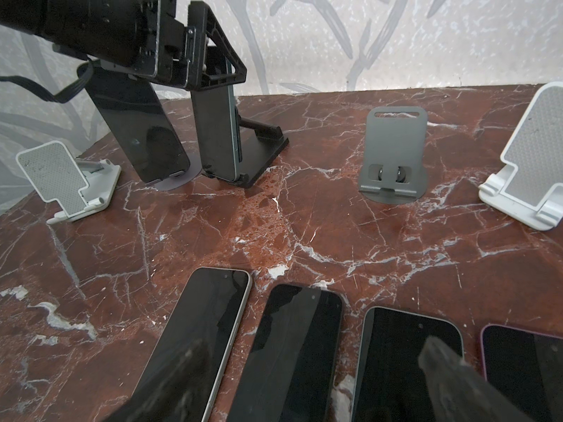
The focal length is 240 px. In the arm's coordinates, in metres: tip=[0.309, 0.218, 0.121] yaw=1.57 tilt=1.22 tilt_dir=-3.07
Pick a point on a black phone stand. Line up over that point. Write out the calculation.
Black phone stand: pixel (264, 146)
Going straight down, the gripper lands at: (341, 394)
Error right in the image ≈ -0.095 m
Error up in the image ≈ 0.309 m
Image right, in the arm's axes = (cos(yaw), sin(yaw)) = (cos(1.57), sin(1.57)) = (0.001, 1.000)
Image up, in the arm's axes = (-sin(yaw), cos(yaw)) = (-1.000, 0.001)
Move = error right × image right + error up × image up = -0.095 × (0.001, 1.000) + 0.309 × (-1.000, 0.001) = (-0.309, -0.095) m
Target = tip + move = (0.309, 0.218) + (-0.309, -0.095) = (0.000, 0.123) m
Length of the move = √((-0.309)² + (-0.095)²) = 0.323 m
Lined up before the move (within 0.02 m)? 0.323 ≥ 0.02, so no
